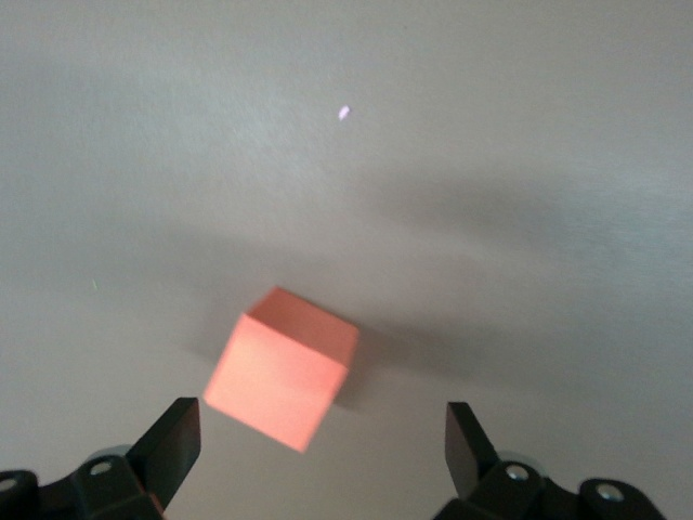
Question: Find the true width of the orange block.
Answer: roughly 2.6 in

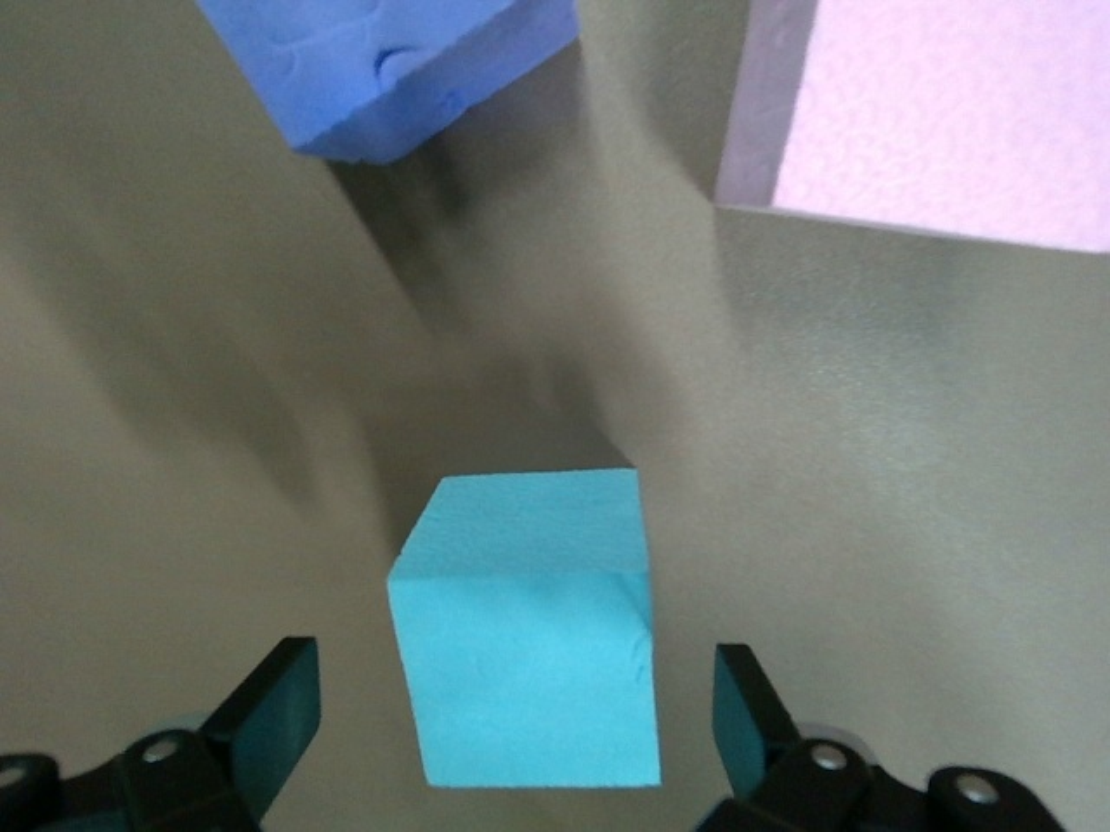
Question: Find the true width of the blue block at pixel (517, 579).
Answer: roughly 2.2 in

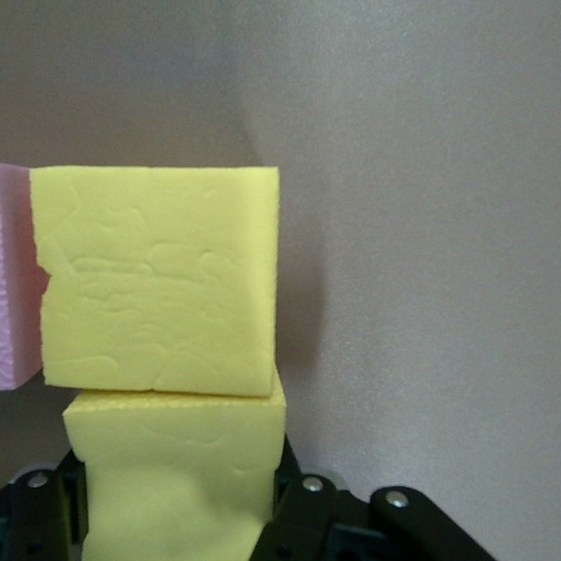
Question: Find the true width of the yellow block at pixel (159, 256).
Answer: roughly 2.3 in

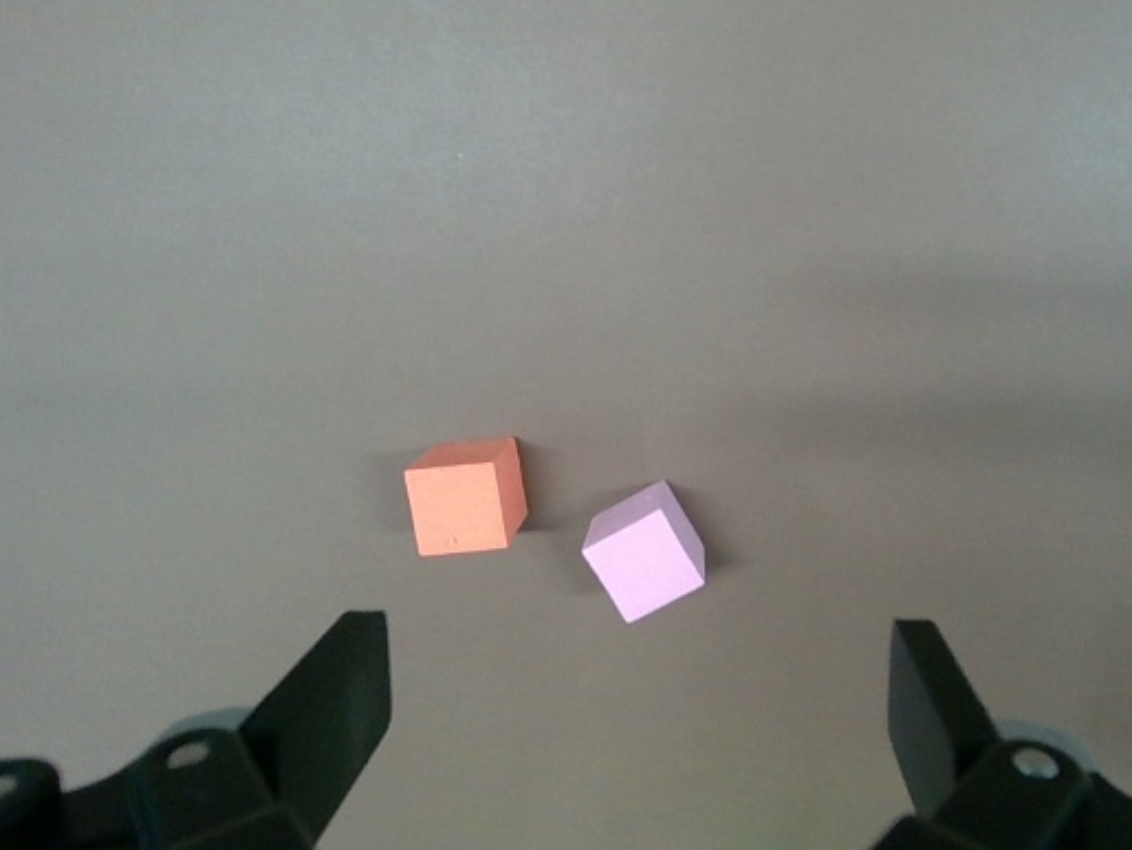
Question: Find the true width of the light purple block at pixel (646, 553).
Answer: roughly 2.6 in

